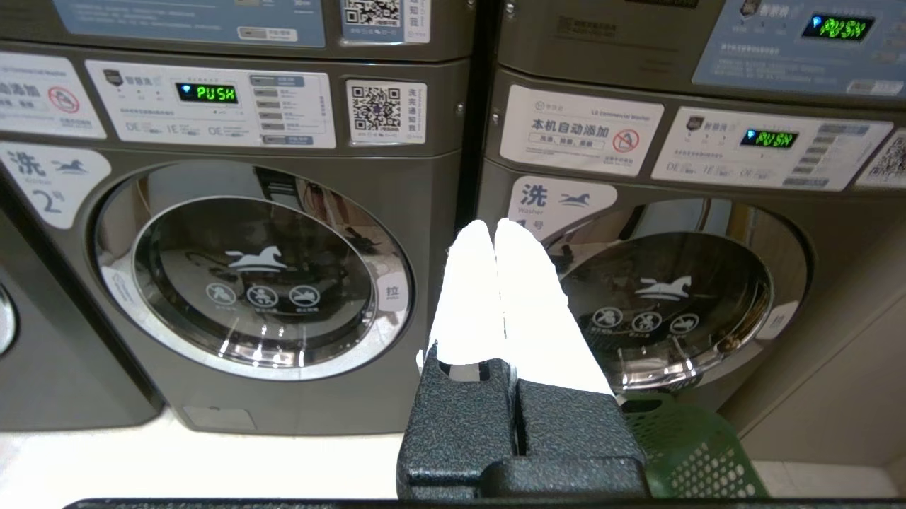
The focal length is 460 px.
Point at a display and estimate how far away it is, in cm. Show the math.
Position in the image: (829, 27)
Endpoints: (807, 25), (869, 30)
Size in the image = √((869 − 807)² + (30 − 25)²) = 62 px
True size ≈ 6.7 cm
Depth = focal length × true size ÷ size in the image = 460 × 6.7 ÷ 62 = 49.7 cm
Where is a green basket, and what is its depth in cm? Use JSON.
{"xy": [699, 467], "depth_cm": 94.9}
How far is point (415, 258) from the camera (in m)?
0.77
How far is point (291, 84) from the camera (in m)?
0.54
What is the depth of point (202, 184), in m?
0.64
